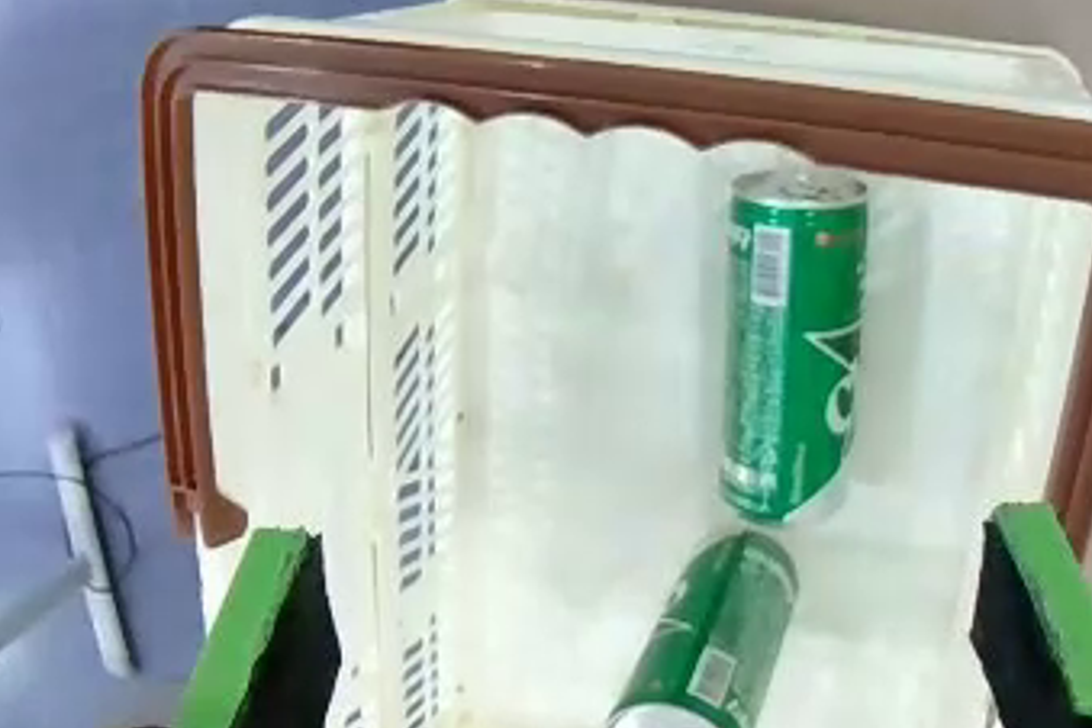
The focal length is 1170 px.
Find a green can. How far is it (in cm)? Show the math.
Pixel: (800, 220)
Endpoints: (729, 344), (858, 348)
Size in the image = √((858 − 729)² + (348 − 344)²) = 129 px
Real size ≈ 4.8 cm
Depth = focal length × real size / size in the image = 1170 × 4.8 / 129 = 43.5 cm
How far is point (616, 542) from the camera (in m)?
0.517
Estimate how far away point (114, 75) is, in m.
1.566
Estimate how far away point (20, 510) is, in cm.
184.8
